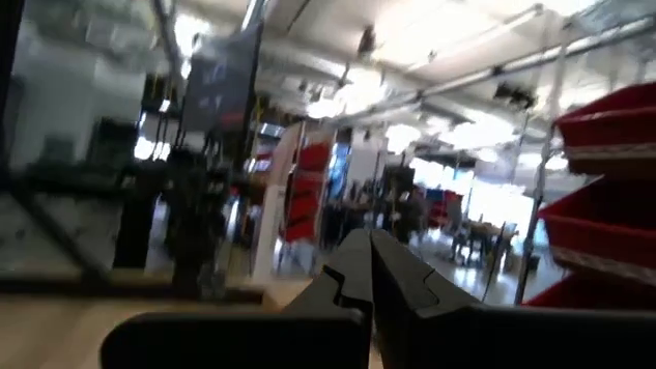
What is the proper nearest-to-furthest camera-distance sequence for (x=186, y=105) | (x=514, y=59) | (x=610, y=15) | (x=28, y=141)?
(x=186, y=105) → (x=610, y=15) → (x=514, y=59) → (x=28, y=141)

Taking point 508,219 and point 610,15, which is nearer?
point 610,15

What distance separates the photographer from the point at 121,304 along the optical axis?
64.0cm

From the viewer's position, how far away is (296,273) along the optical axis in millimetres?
4007

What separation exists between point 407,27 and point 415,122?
7.558ft

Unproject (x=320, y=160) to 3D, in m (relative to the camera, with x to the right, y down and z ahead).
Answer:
(-0.100, -0.339, 4.702)

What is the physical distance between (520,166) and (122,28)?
6.32m

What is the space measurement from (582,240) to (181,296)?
1118mm

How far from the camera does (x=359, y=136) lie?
589.8 cm

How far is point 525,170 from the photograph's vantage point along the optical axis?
5.58 metres

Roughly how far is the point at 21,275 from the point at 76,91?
5108 mm

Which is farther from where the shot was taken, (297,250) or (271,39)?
(297,250)

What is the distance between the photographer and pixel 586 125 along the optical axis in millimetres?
1037

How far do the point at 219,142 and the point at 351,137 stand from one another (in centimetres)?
480.7

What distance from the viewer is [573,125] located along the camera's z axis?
1082 mm

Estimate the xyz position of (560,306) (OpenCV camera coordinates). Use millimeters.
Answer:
(784, 411, 1112)

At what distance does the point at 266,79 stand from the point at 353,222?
272.3cm

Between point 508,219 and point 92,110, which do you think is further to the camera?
point 508,219

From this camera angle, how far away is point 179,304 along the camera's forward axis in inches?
26.83

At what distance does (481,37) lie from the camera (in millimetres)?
3827

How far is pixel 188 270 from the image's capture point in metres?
0.70

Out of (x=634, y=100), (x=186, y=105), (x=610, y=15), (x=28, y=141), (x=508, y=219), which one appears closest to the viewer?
(x=634, y=100)

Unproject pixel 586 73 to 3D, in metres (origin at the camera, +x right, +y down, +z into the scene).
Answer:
(3.013, -1.302, 3.843)
